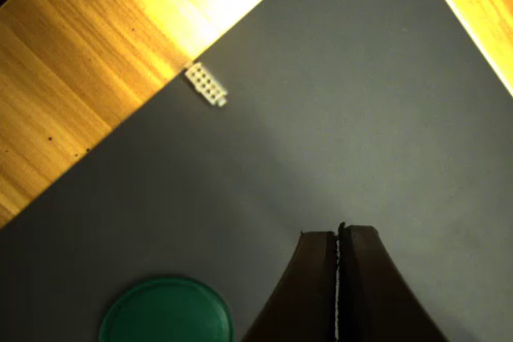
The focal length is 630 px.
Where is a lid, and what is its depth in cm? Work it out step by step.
Position in the image: (167, 335)
Edges: (98, 336), (233, 336)
Size in pixels = 233 - 98 = 135 px
Actual size: about 7.7 cm
Depth = focal length * actual size / size in pixels = 630 * 7.7 / 135 = 35.9 cm
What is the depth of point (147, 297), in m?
0.369
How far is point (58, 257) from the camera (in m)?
0.367
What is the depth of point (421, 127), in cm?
39.5
